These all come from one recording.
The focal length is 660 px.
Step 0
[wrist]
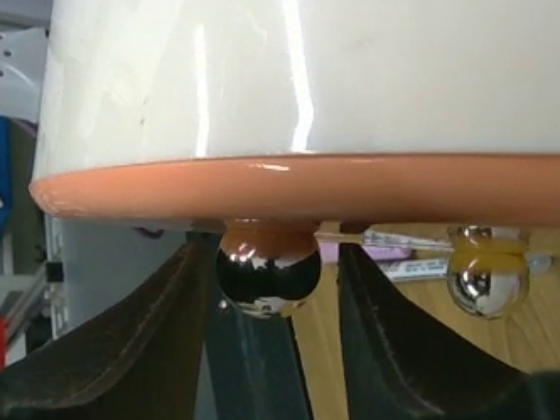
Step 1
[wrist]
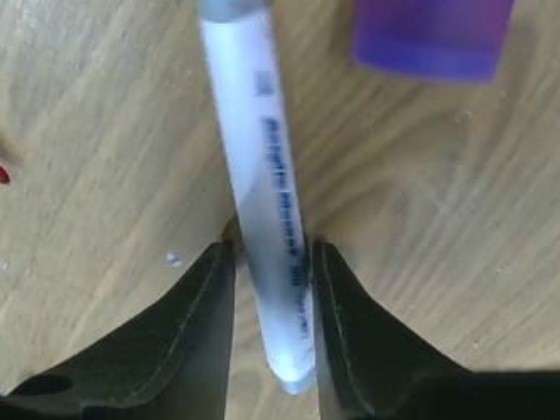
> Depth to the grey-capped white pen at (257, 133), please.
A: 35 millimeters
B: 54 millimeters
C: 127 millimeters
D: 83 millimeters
C
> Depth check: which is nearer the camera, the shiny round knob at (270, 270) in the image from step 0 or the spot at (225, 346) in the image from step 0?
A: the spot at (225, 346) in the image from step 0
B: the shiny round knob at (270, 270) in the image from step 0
B
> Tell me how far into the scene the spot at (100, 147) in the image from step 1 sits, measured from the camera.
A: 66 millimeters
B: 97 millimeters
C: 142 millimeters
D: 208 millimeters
C
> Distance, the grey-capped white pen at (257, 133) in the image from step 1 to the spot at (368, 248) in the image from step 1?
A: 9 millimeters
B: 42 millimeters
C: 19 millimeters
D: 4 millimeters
B
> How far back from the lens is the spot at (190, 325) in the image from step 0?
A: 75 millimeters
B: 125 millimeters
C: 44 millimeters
B
